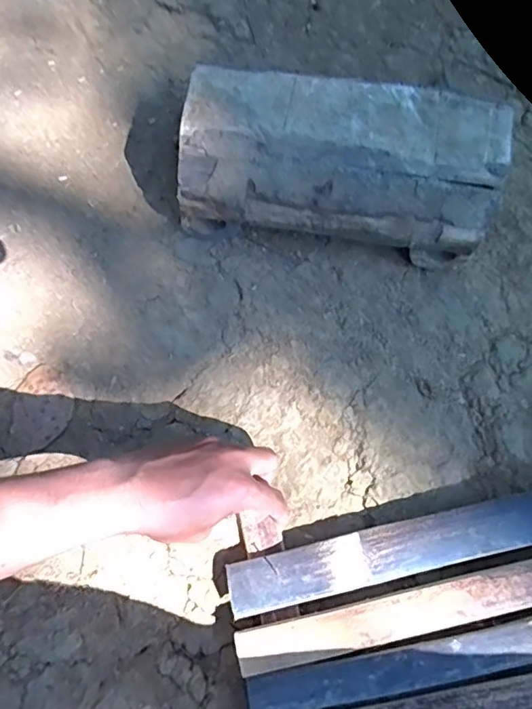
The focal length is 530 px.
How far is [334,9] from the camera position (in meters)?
0.652

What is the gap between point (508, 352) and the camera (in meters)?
0.520

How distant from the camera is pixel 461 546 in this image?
0.434m

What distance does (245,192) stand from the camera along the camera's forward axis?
0.484 meters

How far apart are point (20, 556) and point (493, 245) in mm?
511

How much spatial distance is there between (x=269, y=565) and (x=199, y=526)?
0.092 m

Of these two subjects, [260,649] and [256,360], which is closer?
[260,649]

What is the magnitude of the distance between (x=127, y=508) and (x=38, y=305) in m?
0.278

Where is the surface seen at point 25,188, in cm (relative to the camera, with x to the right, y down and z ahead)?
(-26.6, -18.3, 58.5)

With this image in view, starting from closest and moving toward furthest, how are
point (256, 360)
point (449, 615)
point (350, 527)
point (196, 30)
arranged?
point (449, 615) < point (350, 527) < point (256, 360) < point (196, 30)

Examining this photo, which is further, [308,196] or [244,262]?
[244,262]

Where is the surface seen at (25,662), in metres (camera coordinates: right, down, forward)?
(-0.198, 0.254, 0.436)

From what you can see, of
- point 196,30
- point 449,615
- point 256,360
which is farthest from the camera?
point 196,30

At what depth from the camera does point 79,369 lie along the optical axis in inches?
20.33

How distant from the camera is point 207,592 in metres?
0.457

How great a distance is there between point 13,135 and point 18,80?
7.3cm

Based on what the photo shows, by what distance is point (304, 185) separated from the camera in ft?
1.553

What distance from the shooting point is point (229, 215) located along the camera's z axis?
0.512 meters

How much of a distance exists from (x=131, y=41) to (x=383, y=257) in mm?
409

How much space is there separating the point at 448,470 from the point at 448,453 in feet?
0.049

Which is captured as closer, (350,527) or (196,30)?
(350,527)

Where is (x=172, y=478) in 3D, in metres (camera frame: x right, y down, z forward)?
(-0.067, 0.088, 0.378)

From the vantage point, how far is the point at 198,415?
0.500 metres
